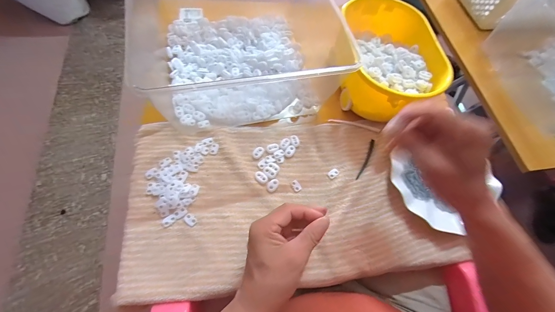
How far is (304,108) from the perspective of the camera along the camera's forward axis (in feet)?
1.492

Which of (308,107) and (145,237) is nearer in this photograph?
(145,237)

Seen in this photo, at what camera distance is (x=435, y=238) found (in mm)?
367

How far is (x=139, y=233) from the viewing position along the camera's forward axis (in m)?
0.341

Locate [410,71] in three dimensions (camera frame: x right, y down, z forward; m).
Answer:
(0.233, -0.148, 0.426)

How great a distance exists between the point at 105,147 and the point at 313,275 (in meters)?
0.918

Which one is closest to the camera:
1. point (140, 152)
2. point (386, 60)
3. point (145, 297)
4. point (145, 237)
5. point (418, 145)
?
point (418, 145)

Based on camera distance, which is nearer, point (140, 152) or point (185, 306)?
point (185, 306)

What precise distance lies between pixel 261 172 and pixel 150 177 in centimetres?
17.0

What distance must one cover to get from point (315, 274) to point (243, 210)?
0.137 metres

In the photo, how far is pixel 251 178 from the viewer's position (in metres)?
0.390

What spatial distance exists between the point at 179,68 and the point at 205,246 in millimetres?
318

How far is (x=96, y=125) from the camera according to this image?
3.090 feet

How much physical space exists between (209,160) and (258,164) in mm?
80

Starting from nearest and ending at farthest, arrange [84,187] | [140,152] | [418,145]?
[418,145] < [140,152] < [84,187]

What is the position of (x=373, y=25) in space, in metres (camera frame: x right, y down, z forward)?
(0.199, -0.270, 0.503)

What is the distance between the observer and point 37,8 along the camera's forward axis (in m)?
1.113

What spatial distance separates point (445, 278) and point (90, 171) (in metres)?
1.065

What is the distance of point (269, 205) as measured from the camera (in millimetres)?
377

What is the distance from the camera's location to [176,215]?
0.354 m

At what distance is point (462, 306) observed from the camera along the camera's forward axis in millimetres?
377

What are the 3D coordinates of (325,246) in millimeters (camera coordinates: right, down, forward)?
(71, 133, 357)

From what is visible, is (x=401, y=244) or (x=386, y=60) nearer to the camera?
(x=401, y=244)
